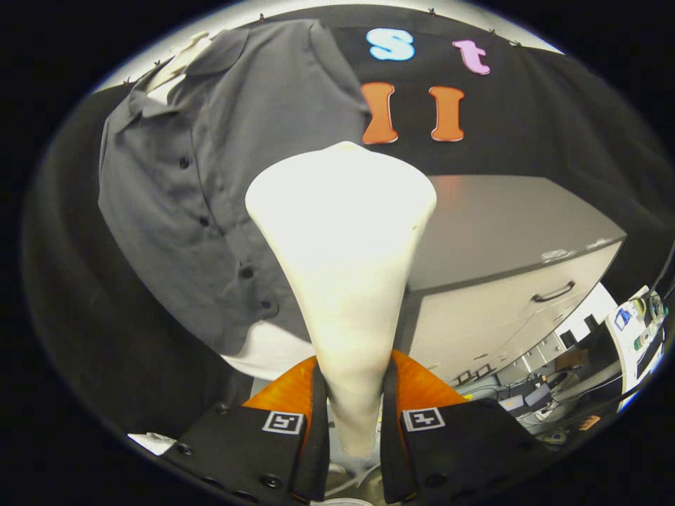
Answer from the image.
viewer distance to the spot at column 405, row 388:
86 millimeters
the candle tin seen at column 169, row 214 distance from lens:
Not in view
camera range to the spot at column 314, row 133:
231 millimeters
